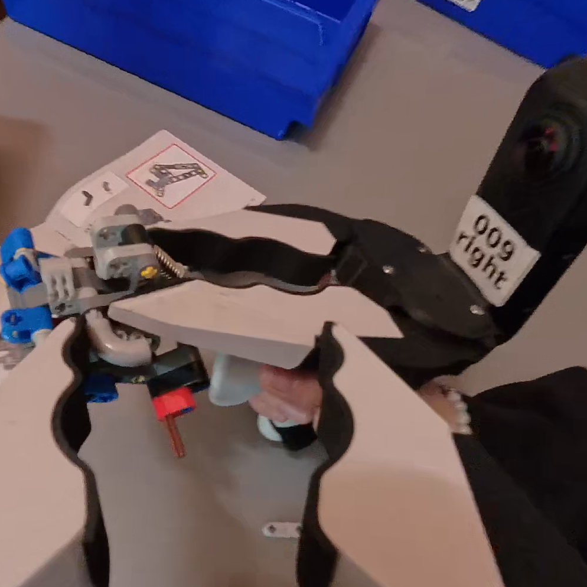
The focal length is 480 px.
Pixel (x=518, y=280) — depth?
21.4 cm.
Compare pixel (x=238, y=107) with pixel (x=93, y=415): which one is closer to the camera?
Pixel (x=93, y=415).
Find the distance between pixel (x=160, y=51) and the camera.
40.0 cm.
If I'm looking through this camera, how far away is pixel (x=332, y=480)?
8.0 cm.
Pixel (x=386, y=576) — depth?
6.4 cm.
